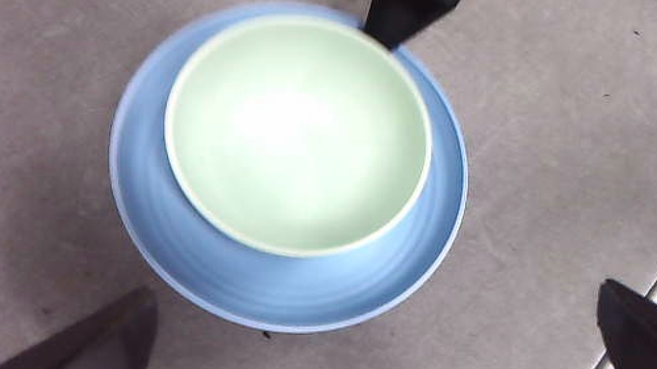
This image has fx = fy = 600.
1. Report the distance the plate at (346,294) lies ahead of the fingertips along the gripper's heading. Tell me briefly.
Approximately 16.9 centimeters.
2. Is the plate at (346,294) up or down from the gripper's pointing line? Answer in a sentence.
You'd move down.
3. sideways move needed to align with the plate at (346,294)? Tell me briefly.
Roughly 1.9 centimeters left for the plate at (346,294).
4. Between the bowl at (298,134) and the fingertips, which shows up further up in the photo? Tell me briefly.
The bowl at (298,134) is further up in the photo.
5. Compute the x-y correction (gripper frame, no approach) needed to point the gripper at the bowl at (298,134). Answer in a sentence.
You'd move 5.0 centimeters left and 4.1 centimeters down.
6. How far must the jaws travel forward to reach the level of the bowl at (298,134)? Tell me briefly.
About 23.4 centimeters.
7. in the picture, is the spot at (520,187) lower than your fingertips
No.
